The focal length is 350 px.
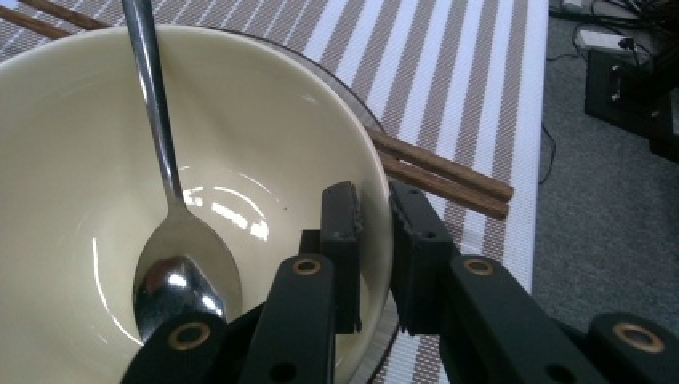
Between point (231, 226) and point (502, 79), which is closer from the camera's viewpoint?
point (231, 226)

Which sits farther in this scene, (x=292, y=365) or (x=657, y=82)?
(x=657, y=82)

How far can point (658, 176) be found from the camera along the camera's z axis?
3.495 feet

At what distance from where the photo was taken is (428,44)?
22.6cm

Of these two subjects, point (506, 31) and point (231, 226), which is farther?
point (506, 31)

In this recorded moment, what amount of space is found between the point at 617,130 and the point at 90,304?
1421 mm

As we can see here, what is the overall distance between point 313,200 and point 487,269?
71 millimetres

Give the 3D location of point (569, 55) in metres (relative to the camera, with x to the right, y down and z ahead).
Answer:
(0.814, -0.480, 1.217)

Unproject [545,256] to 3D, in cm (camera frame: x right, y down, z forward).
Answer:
(53.8, 17.1, 90.0)

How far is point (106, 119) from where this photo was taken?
0.10 metres

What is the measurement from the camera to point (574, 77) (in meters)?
1.18

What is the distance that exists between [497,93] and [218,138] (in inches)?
6.92

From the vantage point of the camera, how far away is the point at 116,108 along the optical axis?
0.334ft

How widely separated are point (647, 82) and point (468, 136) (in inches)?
50.98

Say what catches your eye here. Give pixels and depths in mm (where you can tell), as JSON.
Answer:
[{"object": "metal spoon", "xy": [164, 175]}, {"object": "cream bowl", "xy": [79, 160], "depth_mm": 105}]

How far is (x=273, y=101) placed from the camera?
107 mm

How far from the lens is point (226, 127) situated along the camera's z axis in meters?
0.12

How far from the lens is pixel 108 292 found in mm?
111
